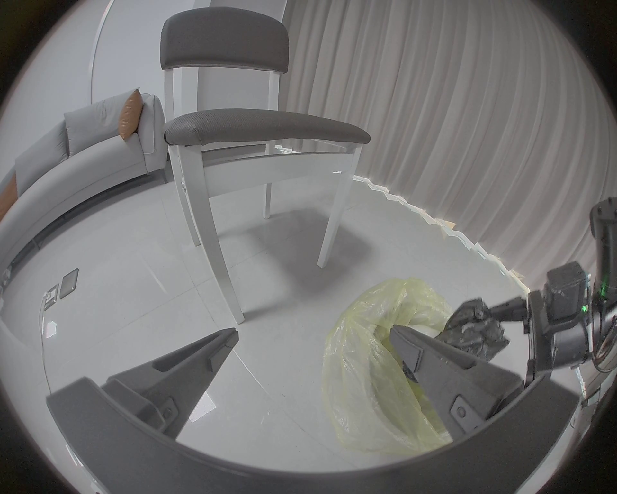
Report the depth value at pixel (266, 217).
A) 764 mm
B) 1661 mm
A
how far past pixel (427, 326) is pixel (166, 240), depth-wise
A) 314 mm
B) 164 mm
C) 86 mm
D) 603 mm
A
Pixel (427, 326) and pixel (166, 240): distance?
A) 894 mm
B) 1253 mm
A
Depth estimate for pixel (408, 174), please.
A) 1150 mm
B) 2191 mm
A
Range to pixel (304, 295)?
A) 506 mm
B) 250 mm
A
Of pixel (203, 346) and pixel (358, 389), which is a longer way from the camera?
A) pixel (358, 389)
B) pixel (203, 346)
A
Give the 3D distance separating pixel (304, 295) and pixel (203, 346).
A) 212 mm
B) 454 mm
B
